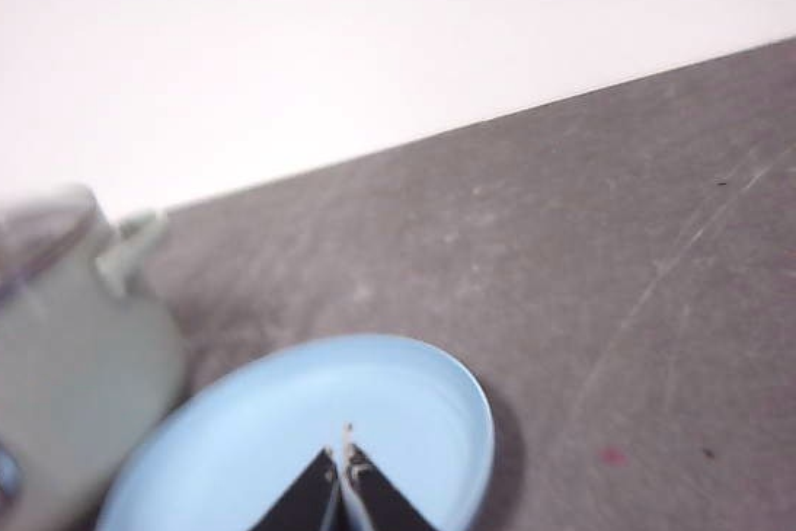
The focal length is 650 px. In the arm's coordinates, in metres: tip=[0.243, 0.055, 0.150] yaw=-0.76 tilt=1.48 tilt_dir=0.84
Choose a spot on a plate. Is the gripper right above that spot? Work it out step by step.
Plate: pixel (224, 456)
Where the gripper would land: below the image
Error right in the image ≈ -0.108 m
Error up in the image ≈ 0.194 m
Image right, in the arm's axes = (cos(yaw), sin(yaw)) = (cos(-0.76), sin(-0.76)) = (0.725, -0.689)
Image up, in the arm's axes = (-sin(yaw), cos(yaw)) = (0.689, 0.725)
Move = error right × image right + error up × image up = -0.108 × (0.725, -0.689) + 0.194 × (0.689, 0.725) = (0.055, 0.215) m
Goal = tip + move = (0.243, 0.055) + (0.055, 0.215) = (0.298, 0.270) m
Distance to move = √(0.055² + 0.215²) = 0.222 m
Lined up (within 0.02 m)? 0.222 ≥ 0.02, so no
